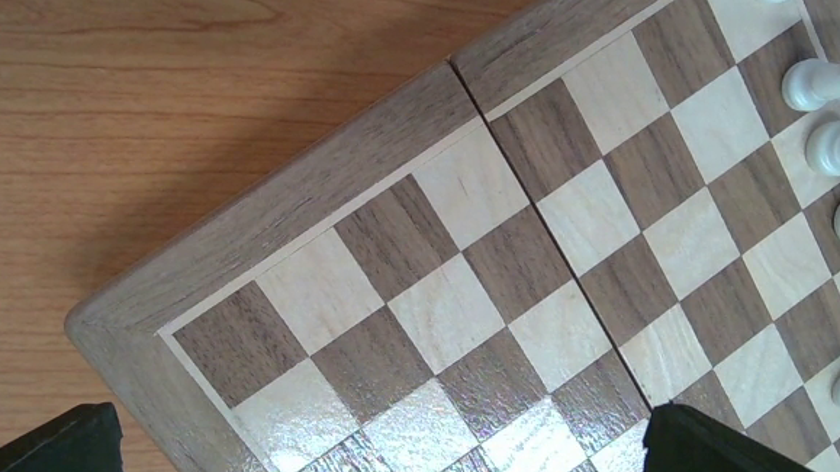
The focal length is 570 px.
Ignoring sideways offset, the white pawn at pixel 814,83 is ahead of the fingertips along the tool axis by 4.9 inches.
The end effector points straight at the white pawn at pixel 814,83 after shifting 5.8 inches right and 1.5 inches up.
